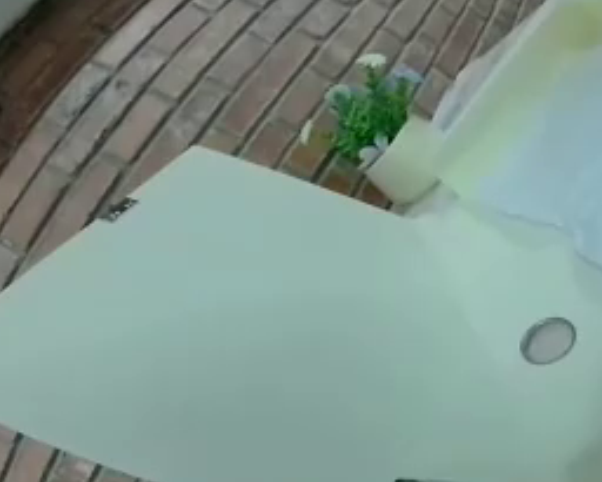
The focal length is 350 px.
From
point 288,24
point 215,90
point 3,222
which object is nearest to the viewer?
point 3,222

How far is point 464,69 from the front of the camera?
68.0cm

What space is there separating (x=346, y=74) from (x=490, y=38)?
40.7 centimetres

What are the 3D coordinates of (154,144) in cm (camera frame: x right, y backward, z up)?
(-21.0, -50.3, 14.6)

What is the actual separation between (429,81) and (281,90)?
287 millimetres

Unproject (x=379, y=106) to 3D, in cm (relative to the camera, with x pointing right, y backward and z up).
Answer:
(10.2, -46.5, 17.7)

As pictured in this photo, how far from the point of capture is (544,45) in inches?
10.95

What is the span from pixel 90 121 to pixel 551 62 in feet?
1.87

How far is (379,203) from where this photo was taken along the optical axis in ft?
1.84

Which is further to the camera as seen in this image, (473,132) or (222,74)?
(222,74)

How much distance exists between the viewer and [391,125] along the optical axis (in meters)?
0.47

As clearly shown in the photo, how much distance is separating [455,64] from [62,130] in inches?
27.88

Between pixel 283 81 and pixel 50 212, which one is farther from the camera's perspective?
pixel 283 81

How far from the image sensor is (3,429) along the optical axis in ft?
1.18

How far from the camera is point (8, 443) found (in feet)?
1.17

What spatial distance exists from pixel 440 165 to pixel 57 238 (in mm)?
486

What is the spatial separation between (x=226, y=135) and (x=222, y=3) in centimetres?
27.0

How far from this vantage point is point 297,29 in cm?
60.8

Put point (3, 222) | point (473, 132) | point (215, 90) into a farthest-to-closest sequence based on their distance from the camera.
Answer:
1. point (215, 90)
2. point (3, 222)
3. point (473, 132)

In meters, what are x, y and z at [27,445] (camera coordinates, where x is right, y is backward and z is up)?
(-0.384, -0.362, -0.265)

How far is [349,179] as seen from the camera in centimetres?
56.0

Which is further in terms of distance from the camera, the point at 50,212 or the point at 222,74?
the point at 222,74

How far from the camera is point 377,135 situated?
48.1 cm
